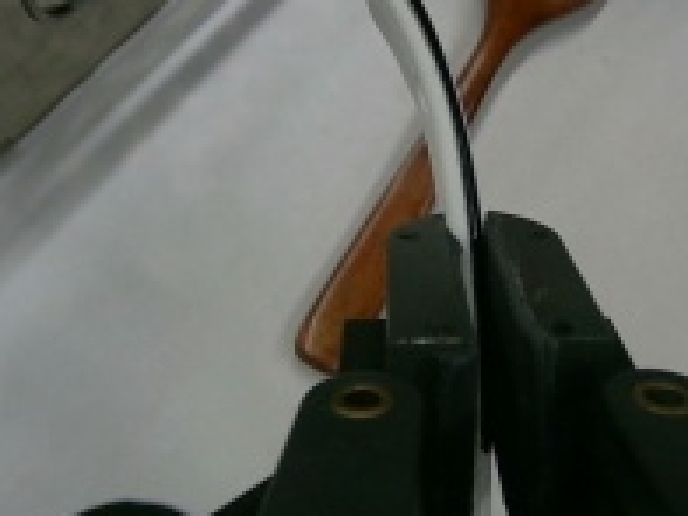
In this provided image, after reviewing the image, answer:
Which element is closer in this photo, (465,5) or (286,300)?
(286,300)

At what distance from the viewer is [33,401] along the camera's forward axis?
0.596 ft

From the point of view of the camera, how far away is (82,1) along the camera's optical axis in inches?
7.07

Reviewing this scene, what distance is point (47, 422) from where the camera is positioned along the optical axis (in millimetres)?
181

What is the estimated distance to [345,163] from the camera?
0.207m

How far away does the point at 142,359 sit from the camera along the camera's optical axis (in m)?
0.187

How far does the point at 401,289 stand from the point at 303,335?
0.103m

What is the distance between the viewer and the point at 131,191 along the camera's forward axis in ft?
0.652

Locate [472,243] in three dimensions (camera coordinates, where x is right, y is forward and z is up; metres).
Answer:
(0.017, 0.098, 0.002)

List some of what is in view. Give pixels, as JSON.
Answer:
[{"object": "white spoon", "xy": [426, 68]}]

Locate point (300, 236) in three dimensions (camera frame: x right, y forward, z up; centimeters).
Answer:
(-1.1, 19.9, 0.6)

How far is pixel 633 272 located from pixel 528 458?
0.463 ft

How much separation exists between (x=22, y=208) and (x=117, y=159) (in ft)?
0.084

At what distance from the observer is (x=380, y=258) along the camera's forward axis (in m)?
0.194

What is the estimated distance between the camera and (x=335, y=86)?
21.3cm

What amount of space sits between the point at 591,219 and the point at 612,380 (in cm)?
14.5

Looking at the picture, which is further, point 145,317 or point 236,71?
point 236,71

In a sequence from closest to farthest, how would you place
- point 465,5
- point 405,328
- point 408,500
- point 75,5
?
1. point 408,500
2. point 405,328
3. point 75,5
4. point 465,5
